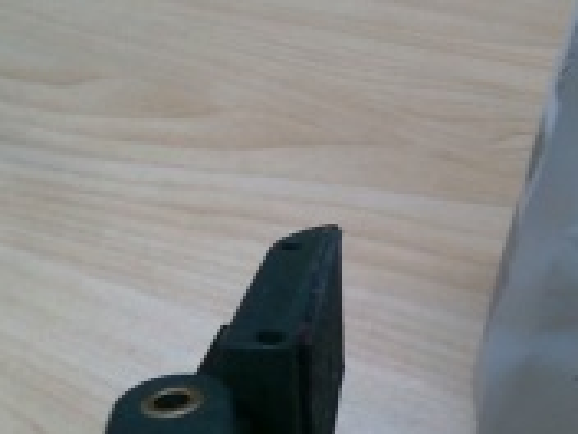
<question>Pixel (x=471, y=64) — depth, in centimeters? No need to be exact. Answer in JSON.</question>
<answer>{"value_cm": 27}</answer>
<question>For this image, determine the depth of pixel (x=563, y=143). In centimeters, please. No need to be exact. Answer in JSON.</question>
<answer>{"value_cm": 10}</answer>
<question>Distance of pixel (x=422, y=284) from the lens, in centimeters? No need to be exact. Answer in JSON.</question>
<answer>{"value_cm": 19}</answer>
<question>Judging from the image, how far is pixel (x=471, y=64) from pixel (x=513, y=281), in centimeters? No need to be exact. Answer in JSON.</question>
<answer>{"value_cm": 19}</answer>
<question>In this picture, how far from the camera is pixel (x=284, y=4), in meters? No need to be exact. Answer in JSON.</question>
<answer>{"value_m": 0.32}</answer>
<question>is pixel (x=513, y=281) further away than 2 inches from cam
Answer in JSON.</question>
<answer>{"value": true}</answer>
